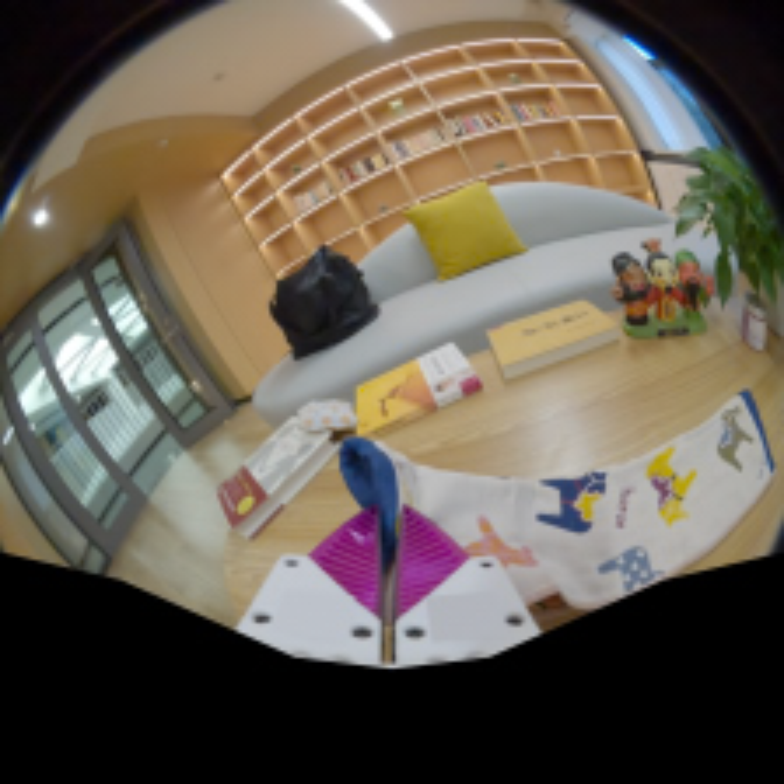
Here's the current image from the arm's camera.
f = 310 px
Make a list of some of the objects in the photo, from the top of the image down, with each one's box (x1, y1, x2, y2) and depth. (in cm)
yellow pillow: [406, 182, 528, 280]; 111.3 cm
light gray sofa: [252, 182, 718, 424]; 106.6 cm
black leather bag: [270, 245, 378, 360]; 103.0 cm
colorful figurine: [612, 252, 651, 326]; 31.7 cm
yellow book: [486, 301, 620, 378]; 41.4 cm
yellow book: [357, 343, 483, 438]; 48.2 cm

